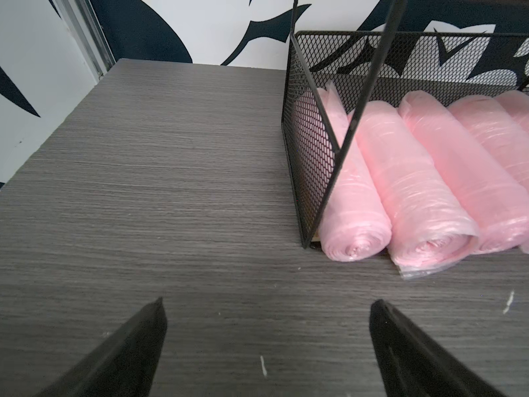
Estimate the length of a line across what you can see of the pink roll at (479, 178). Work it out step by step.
Real size: about 12.8 cm
Opposite edges: (439, 102), (515, 246)
Size in pixels = sqrt((515 - 439)^2 + (246 - 102)^2) = 163 px
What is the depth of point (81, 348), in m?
0.134
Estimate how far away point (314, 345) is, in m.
0.141
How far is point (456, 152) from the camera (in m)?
0.173
